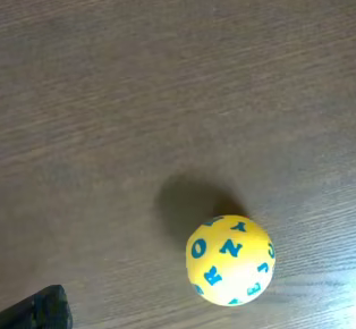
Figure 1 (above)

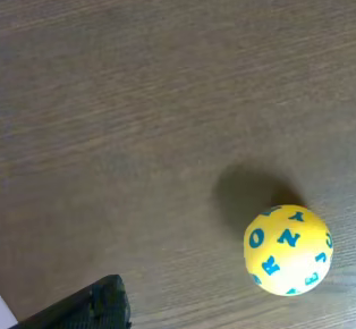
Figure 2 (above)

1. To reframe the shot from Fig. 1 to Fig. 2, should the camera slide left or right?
Left.
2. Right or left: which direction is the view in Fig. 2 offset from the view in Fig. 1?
Left.
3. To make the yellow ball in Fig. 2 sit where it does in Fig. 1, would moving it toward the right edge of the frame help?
No.
